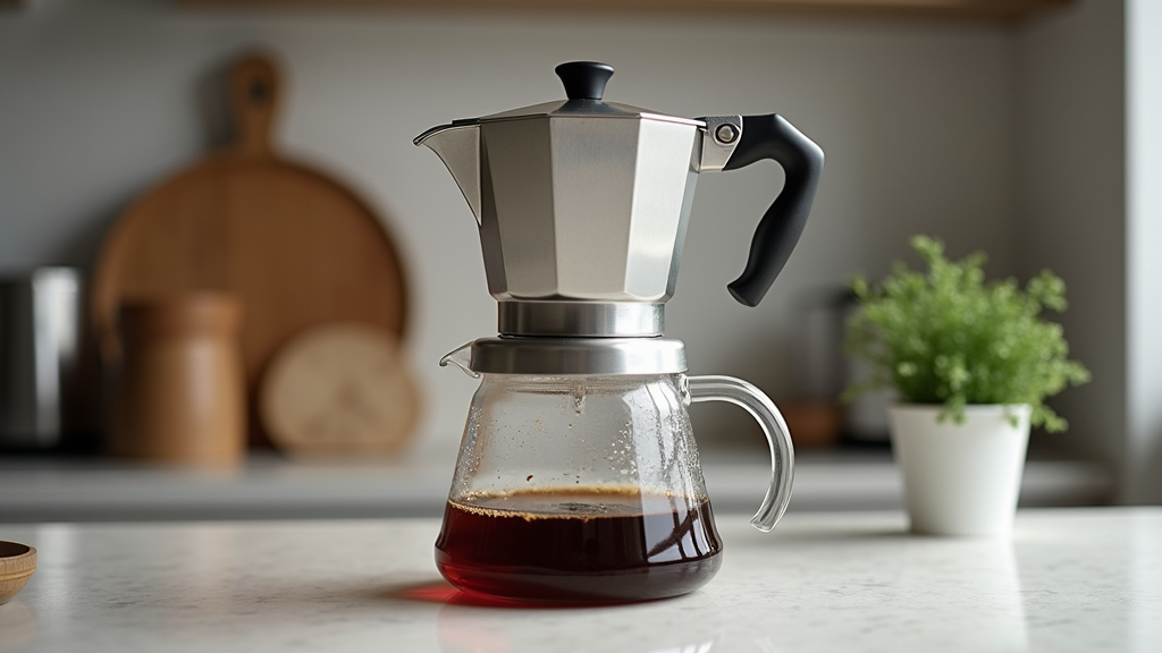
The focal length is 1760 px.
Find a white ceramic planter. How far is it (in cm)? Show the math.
Pixel: (960, 467)
Endpoints: (893, 406), (1012, 516)
Apparent span = sqrt((1012 - 893)^2 + (516 - 406)^2) = 162 px
True span ≈ 8.7 cm
Depth = focal length * true span / apparent span = 1760 * 8.7 / 162 = 94.5 cm
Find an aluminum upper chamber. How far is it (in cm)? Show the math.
Pixel: (596, 204)
Endpoints: (474, 212), (813, 191)
Apparent span = sqrt((813 - 474)^2 + (212 - 191)^2) = 340 px
True span ≈ 14.6 cm
Depth = focal length * true span / apparent span = 1760 * 14.6 / 340 = 75.6 cm
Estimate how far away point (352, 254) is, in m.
1.614
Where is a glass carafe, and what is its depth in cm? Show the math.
Pixel: (592, 488)
Endpoints: (446, 519), (788, 443)
Apparent span = sqrt((788 - 446)^2 + (519 - 443)^2) = 350 px
True span ≈ 15.2 cm
Depth = focal length * true span / apparent span = 1760 * 15.2 / 350 = 76.4 cm
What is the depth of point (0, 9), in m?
1.572
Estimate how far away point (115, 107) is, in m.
1.609
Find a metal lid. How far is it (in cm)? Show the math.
Pixel: (571, 356)
Endpoints: (440, 361), (684, 356)
Apparent span = sqrt((684 - 440)^2 + (361 - 356)^2) = 244 px
True span ≈ 10.4 cm
Depth = focal length * true span / apparent span = 1760 * 10.4 / 244 = 75.0 cm
